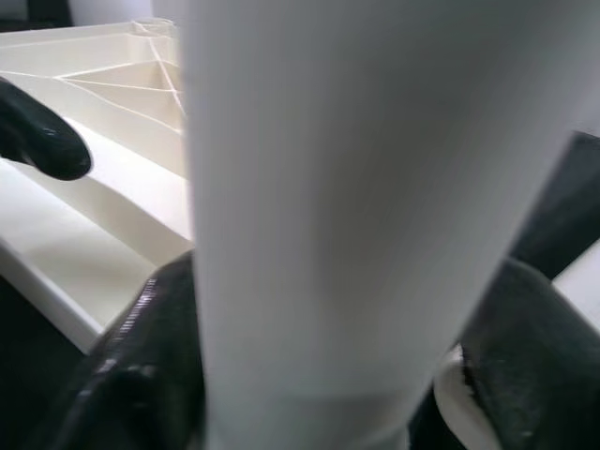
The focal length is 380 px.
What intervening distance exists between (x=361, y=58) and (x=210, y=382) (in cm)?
5.4

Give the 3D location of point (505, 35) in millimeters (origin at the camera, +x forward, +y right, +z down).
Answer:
(39, 22, -19)

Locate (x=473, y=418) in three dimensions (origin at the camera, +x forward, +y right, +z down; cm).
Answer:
(7.1, 3.3, 3.8)

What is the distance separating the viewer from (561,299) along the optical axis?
0.214 ft

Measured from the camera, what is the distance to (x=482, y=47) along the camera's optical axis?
39 millimetres

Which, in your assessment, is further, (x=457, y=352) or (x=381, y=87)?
(x=457, y=352)

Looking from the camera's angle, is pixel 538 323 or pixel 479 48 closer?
pixel 479 48

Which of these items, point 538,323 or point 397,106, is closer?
point 397,106

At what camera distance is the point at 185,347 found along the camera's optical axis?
5.8 cm

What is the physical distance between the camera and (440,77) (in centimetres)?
4.0

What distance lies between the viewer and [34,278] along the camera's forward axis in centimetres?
15.9

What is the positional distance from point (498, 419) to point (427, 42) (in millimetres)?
61

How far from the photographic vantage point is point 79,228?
7.80 inches

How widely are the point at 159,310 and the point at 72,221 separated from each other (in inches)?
6.83

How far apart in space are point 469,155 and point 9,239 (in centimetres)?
20.6

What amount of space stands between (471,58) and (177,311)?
0.05 meters

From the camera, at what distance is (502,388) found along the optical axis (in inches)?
2.45

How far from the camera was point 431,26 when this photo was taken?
0.129 feet

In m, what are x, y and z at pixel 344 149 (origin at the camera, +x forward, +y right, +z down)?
(0.043, 0.005, -0.008)

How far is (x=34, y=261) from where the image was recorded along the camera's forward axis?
16.9 cm
